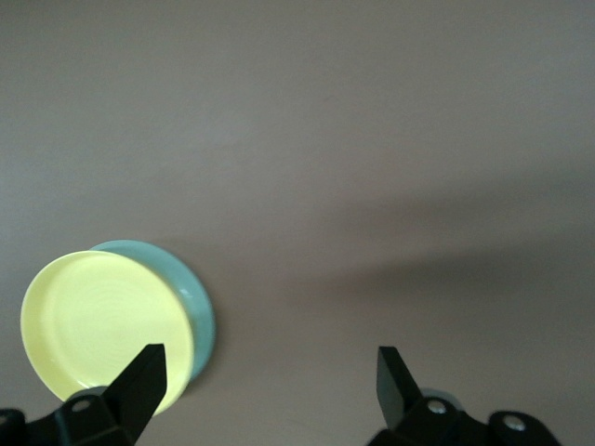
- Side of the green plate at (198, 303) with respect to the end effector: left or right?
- It's left for the green plate at (198, 303).
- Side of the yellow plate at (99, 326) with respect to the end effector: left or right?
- It's left for the yellow plate at (99, 326).
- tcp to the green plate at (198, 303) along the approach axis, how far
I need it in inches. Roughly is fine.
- Looks like 8 inches.
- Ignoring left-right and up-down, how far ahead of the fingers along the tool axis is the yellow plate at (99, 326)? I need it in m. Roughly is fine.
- 0.19 meters.
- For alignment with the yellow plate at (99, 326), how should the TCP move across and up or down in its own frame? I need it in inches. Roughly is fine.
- Shift 8 inches to the left and 3 inches down.
